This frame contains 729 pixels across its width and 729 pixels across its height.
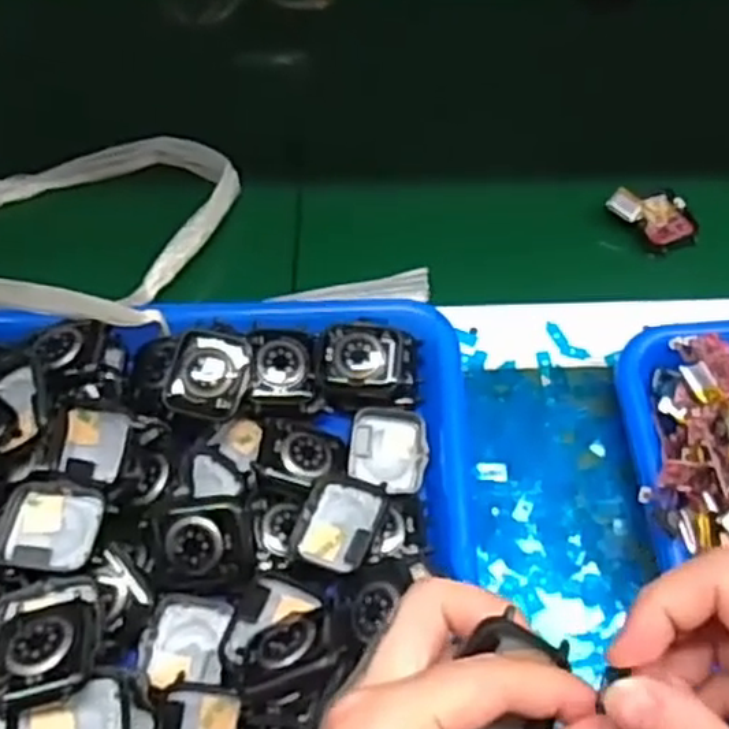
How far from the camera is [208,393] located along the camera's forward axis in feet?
1.40

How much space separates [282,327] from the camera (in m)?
0.46

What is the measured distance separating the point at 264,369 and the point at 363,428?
0.06 m

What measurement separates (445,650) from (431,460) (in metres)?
0.15

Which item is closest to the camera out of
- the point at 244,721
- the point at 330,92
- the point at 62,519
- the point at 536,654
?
the point at 536,654

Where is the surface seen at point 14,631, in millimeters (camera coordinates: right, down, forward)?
(-138, 104, 384)

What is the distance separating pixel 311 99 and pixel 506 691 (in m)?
0.98

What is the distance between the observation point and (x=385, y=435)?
44.8cm

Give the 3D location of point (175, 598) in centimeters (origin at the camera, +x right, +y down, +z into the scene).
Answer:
(-8.2, 10.2, 41.7)

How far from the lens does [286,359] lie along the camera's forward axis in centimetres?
45.0

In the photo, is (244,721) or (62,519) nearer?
(244,721)

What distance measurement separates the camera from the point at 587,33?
2.242 ft

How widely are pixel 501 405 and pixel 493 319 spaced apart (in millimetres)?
55

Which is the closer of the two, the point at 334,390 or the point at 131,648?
the point at 131,648

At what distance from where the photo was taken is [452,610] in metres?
0.30

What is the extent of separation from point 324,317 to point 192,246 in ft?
0.31

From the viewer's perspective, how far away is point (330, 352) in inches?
17.76

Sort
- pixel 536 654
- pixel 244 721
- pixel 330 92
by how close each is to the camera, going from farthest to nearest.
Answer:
pixel 330 92 → pixel 244 721 → pixel 536 654

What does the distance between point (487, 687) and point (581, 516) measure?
0.589ft

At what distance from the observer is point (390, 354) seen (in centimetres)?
44.7

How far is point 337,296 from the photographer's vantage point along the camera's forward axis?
492 mm

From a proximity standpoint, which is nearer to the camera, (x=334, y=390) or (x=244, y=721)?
(x=244, y=721)

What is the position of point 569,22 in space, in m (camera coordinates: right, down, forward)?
(0.166, -0.278, 0.680)
